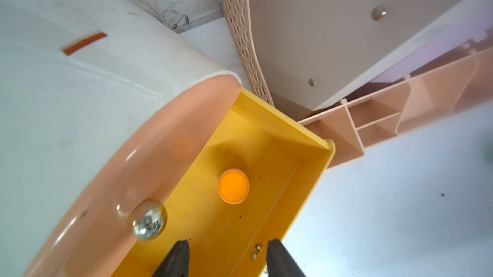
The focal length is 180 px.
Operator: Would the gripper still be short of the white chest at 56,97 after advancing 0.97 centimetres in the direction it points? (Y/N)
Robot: Y
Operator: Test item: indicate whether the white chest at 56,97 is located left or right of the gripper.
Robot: left
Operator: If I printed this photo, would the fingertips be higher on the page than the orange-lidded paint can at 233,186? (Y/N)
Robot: N
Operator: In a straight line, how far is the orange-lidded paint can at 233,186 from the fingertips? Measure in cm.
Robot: 9.3 centimetres
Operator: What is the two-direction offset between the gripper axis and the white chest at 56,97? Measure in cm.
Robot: 8.1 centimetres to the left, 6.8 centimetres up
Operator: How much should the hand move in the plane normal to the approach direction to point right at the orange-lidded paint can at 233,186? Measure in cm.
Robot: 0.5 centimetres to the right, 3.2 centimetres down
